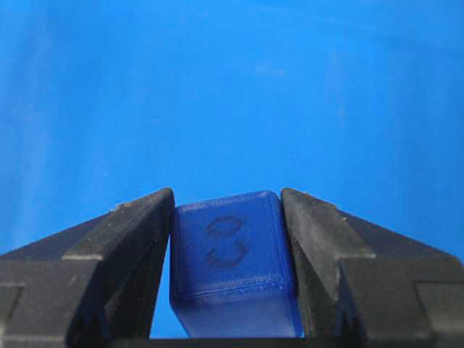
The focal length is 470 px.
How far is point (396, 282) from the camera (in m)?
0.08
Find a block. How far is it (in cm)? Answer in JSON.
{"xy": [228, 254], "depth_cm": 13.0}
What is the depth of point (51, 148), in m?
0.35
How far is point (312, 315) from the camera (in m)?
0.12
